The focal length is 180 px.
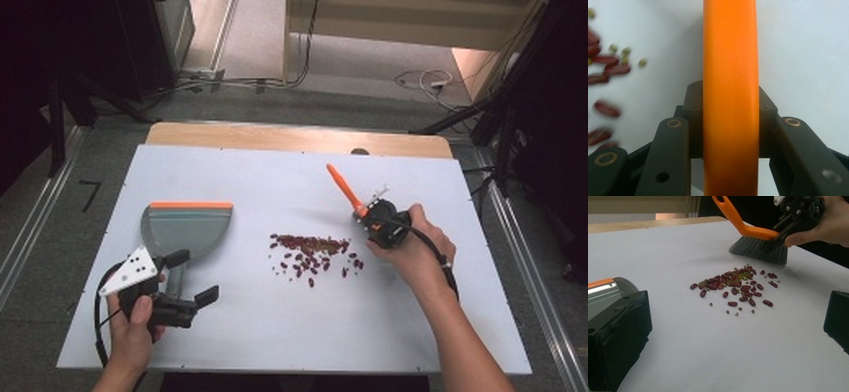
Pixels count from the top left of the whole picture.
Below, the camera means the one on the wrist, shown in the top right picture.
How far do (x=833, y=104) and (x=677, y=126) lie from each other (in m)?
0.188

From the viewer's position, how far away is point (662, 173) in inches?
1.87

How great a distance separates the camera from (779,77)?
0.167 metres

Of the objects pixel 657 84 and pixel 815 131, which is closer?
pixel 657 84

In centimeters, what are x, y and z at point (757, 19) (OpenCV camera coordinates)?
(3.5, -7.0, 16.0)

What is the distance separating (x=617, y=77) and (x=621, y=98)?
0.045 feet

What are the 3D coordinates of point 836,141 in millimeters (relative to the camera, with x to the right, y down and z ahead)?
(125, 47, 195)

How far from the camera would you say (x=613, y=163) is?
0.177 ft

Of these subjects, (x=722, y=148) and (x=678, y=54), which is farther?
(x=678, y=54)

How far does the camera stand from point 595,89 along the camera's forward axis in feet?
0.353

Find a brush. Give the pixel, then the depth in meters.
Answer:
(731, 61), 0.062 meters

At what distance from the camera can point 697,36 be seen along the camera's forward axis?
0.446ft

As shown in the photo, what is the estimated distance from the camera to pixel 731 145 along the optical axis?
0.062 m

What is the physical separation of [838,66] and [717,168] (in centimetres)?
20.0

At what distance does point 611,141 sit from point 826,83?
0.671 ft

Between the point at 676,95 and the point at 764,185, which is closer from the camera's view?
the point at 676,95

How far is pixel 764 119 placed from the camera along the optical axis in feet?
0.254

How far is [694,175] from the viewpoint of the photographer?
0.127 m
